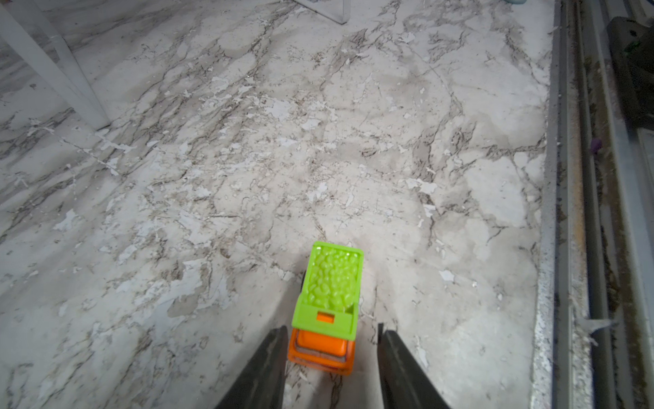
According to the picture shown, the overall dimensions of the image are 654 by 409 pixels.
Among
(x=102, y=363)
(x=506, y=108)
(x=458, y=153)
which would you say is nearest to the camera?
(x=102, y=363)

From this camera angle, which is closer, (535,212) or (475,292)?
(475,292)

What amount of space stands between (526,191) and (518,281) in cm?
6.8

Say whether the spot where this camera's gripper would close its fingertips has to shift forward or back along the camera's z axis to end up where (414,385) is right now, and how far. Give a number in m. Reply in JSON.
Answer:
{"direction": "back", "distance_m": 0.033}

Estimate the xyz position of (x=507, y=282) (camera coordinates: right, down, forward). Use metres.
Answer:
(0.100, 0.039, 0.130)

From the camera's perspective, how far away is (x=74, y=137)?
0.187m

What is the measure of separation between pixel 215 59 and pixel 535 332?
342 mm

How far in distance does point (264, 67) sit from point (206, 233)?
18.4cm

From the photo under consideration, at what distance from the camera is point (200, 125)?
195 mm

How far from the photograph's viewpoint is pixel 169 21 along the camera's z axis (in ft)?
0.979

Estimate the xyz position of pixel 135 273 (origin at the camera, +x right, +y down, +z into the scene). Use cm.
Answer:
(-11.1, 3.4, 13.0)

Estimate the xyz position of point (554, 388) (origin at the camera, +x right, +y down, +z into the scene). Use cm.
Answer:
(10.8, 8.1, 11.0)

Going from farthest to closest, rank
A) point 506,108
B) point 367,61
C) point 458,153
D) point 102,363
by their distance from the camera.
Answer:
point 367,61
point 506,108
point 458,153
point 102,363

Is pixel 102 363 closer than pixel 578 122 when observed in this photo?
Yes

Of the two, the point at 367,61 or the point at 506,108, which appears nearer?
the point at 506,108

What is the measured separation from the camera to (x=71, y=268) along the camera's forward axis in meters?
0.132

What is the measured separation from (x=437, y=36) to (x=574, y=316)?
0.300 meters

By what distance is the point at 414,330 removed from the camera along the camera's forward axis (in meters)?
0.117

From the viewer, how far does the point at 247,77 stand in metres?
0.234

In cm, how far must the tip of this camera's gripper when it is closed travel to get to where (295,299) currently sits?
3.5

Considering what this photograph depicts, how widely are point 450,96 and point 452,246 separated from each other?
0.152 m

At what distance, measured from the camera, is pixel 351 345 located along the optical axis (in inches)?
3.71

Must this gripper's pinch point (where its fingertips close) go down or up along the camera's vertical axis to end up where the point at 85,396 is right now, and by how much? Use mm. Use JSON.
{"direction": "down", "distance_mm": 28}

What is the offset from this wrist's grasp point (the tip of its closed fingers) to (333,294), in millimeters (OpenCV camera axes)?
(1, -15, 4)

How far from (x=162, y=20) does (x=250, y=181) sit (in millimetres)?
299

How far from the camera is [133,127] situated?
0.193m

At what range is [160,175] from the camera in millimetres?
167
